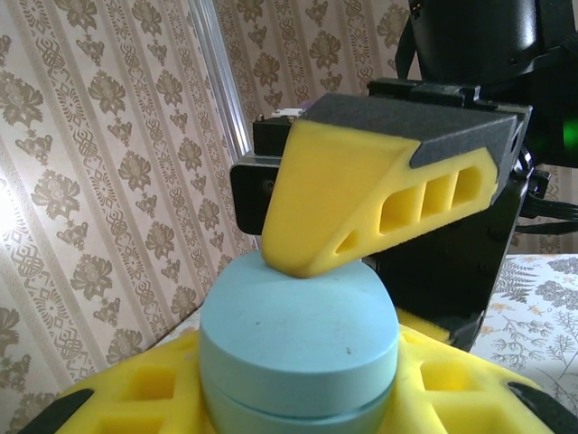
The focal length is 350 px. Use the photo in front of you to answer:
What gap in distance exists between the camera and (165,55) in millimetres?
704

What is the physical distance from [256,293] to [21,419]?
1.883 ft

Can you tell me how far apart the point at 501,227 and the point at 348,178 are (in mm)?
78

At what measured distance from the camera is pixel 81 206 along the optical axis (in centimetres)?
54.4

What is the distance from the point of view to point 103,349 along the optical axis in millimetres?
554

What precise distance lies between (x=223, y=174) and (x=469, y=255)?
740mm

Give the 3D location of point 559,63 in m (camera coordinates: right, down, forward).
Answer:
(0.132, -0.076, 0.172)

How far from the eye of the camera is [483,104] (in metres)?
0.120

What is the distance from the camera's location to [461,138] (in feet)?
0.259

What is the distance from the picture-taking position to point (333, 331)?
0.062 metres

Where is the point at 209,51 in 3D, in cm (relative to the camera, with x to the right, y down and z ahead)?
(-18.8, -37.4, 79.1)

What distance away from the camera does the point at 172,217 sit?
2.277 ft

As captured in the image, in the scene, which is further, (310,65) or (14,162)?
(310,65)

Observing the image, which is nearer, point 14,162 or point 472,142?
point 472,142

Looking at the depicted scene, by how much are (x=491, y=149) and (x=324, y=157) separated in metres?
0.042

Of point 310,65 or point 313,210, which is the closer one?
point 313,210

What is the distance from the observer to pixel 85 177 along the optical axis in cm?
55.3

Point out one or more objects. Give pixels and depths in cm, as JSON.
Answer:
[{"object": "blue case", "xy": [298, 339], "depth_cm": 6.0}]
